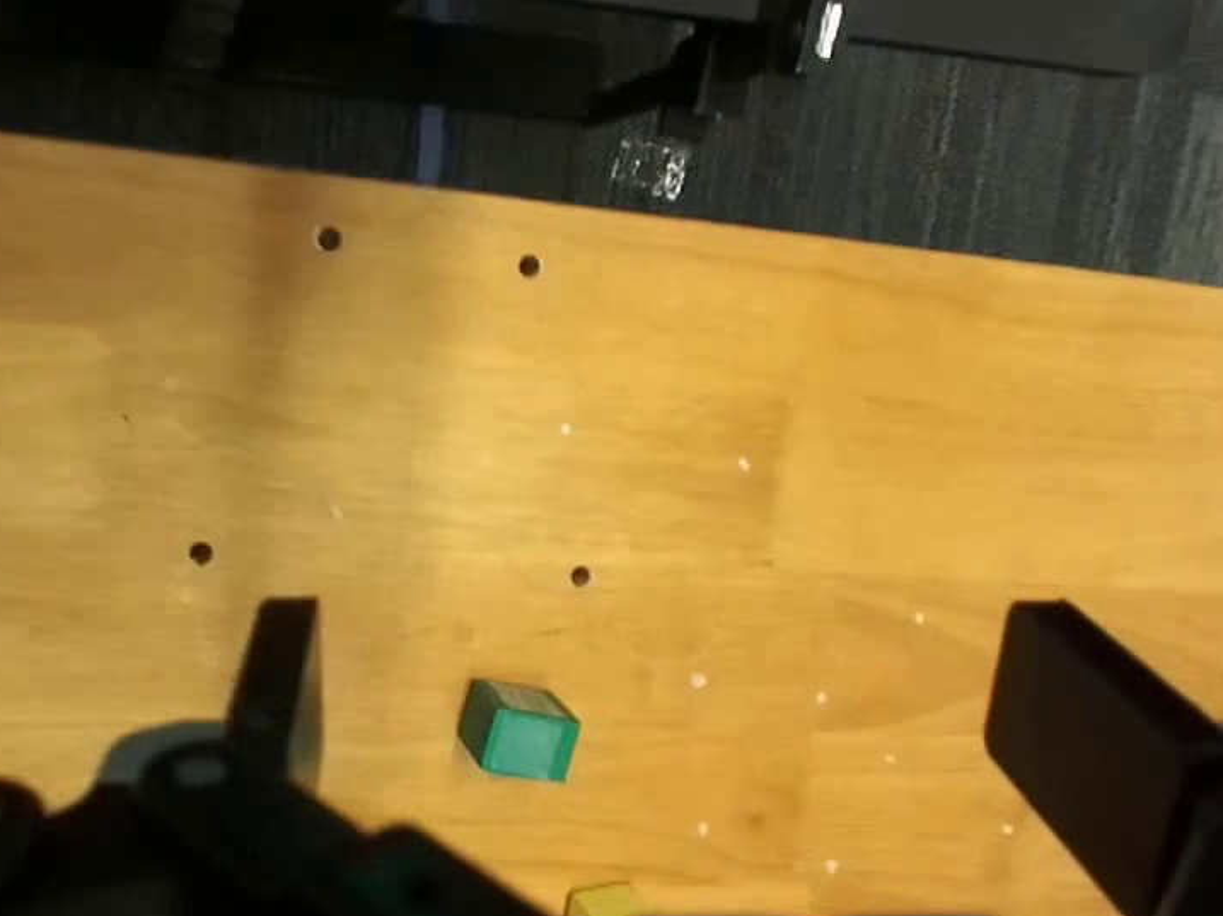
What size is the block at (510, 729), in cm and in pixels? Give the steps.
Actual size ≈ 5.0 cm
Endpoints: (459, 722), (575, 740)
Apparent size = √((575 - 459)² + (740 - 722)²) = 117 px
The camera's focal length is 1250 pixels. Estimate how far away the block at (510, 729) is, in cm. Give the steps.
Depth = focal length · actual size / apparent size = 1250 · 5.0 / 117 = 53.4 cm
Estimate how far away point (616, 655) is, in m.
0.552
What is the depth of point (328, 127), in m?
1.207
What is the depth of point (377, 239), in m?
0.497
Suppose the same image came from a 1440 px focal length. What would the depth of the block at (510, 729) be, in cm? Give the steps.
Depth = focal length · actual size / apparent size = 1440 · 5.0 / 117 = 61.5 cm
